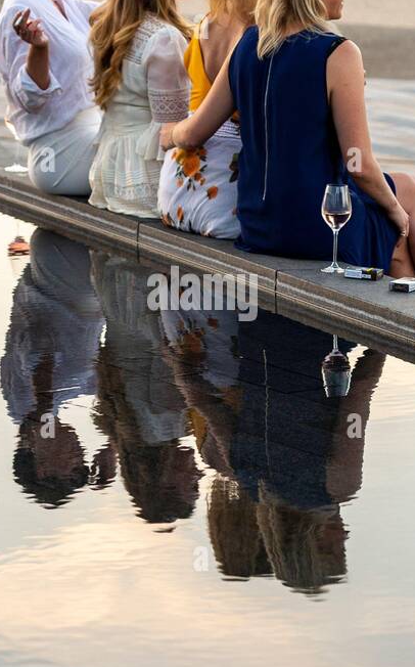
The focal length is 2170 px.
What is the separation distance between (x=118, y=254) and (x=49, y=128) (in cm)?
83

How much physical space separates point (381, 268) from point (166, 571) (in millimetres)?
2608

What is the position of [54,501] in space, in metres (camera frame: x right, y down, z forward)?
(-0.37, 0.40, 5.19)

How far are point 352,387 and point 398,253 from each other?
3.48ft

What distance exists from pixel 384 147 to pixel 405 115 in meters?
1.11

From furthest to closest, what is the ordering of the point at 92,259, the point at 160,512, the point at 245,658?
the point at 92,259
the point at 160,512
the point at 245,658

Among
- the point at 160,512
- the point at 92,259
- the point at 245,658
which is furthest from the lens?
the point at 92,259

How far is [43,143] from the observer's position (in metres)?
8.74

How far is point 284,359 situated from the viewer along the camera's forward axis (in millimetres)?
6485

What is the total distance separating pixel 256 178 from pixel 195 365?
972 millimetres

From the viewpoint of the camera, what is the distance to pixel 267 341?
6.73m

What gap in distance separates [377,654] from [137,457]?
1442 millimetres

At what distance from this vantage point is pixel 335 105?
6.71m

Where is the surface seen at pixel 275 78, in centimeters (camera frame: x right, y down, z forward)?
(21, -79, 674)

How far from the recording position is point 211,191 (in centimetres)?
765

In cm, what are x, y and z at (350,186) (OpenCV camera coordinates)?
(45, -47, 691)

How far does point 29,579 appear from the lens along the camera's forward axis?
4.65 meters

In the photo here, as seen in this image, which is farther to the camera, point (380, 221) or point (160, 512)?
point (380, 221)

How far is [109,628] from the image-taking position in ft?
14.3

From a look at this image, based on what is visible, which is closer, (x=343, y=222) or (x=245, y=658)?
(x=245, y=658)

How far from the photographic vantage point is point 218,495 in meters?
5.22

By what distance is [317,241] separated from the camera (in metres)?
7.21

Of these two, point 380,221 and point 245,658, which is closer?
point 245,658
